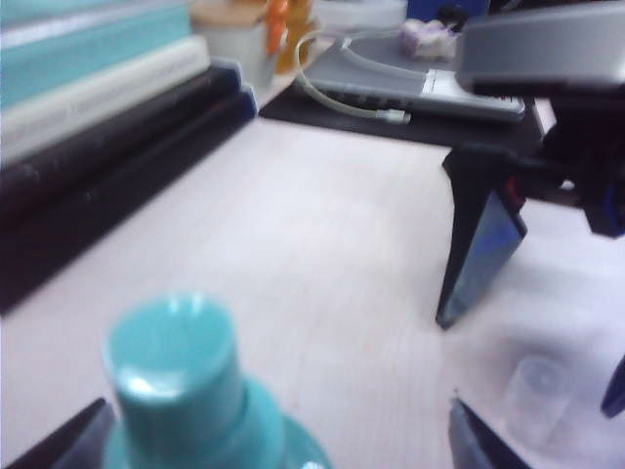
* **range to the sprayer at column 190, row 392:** 4.9 cm
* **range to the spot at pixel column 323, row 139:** 39.5 cm
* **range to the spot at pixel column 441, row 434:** 16.7 cm
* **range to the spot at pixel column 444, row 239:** 27.4 cm
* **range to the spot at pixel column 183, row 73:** 35.9 cm
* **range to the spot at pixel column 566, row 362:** 19.8 cm
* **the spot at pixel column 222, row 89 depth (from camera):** 38.3 cm
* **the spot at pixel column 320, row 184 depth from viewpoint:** 32.7 cm
